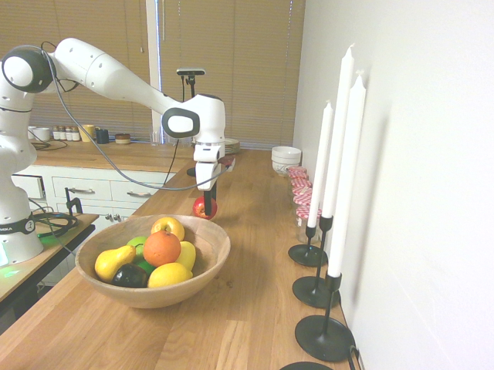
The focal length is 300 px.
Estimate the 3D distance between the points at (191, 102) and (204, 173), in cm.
19.9
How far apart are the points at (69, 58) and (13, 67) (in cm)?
12.5
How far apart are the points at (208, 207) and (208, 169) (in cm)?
14.5
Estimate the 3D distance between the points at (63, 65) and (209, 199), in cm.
52.0
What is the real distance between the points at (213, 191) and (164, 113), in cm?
28.1
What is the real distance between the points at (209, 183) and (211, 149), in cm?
9.7
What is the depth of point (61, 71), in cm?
79.6
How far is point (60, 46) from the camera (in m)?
0.775
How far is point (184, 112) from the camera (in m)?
0.817
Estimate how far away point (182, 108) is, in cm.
82.6
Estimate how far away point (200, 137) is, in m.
0.852
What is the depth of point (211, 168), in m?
0.819
